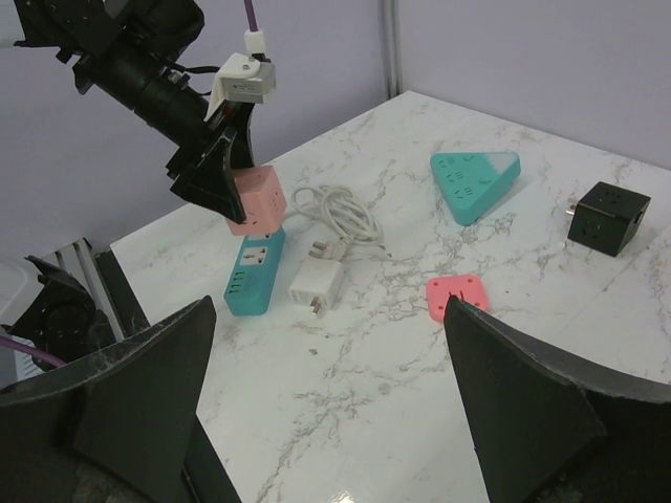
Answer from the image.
**Where should a robot be, left or right of the pink square adapter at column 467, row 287, to pull it away from the side edge of the picture it's nearest?
1. right 2. left**
2

**If the pink square adapter and the small black cube at column 609, row 214 are sorted by x with reverse=True, which ends up last, the pink square adapter or the small black cube at column 609, row 214?
1. the pink square adapter 2. the small black cube**
1

**Sweeping sideways from the photo's centre, which direction gets you to the edge without ever passing the small black cube at column 609, row 214, right or left?
1. left 2. right**
1

